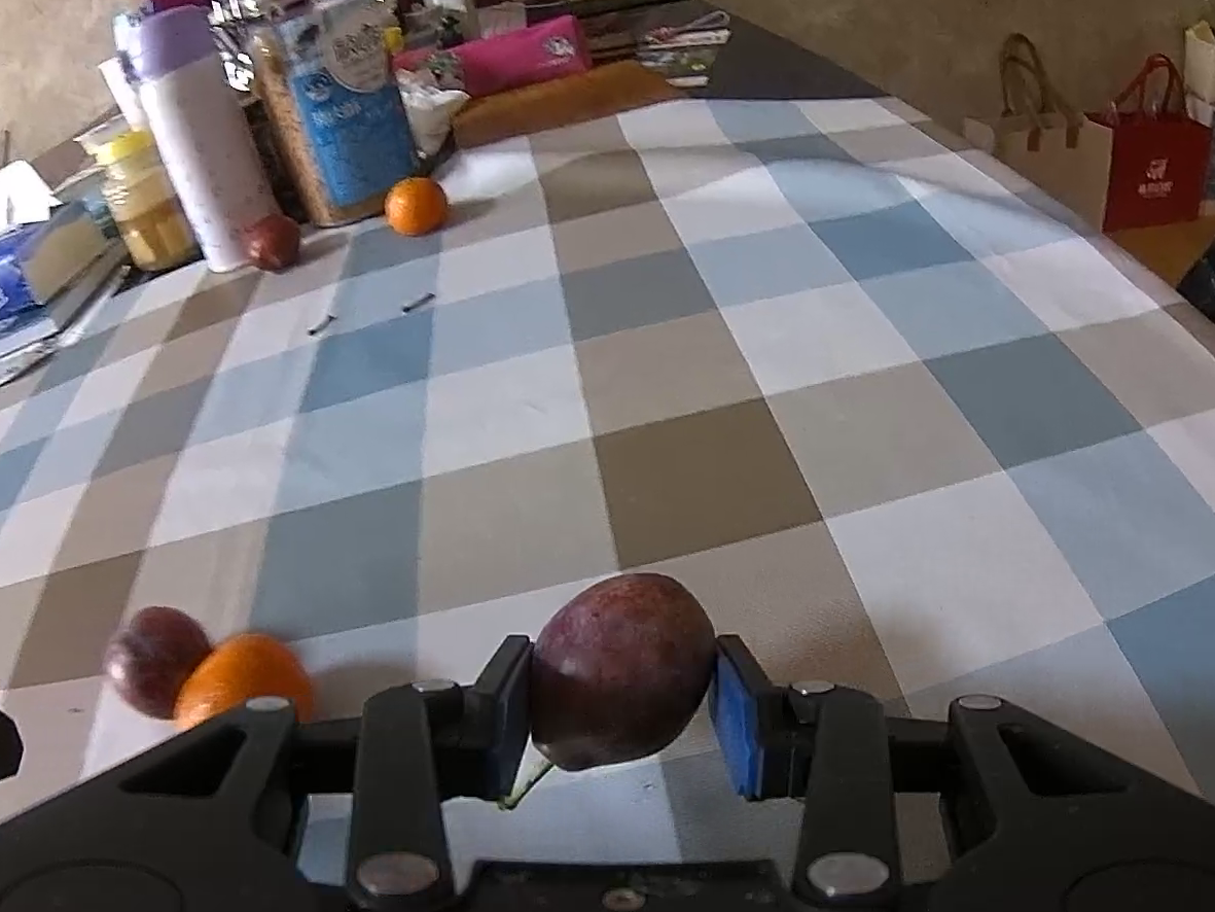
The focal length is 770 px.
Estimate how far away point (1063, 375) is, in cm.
25.4
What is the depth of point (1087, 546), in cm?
19.8
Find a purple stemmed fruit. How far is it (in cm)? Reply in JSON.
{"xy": [621, 662], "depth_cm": 12.3}
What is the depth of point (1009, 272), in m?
0.309
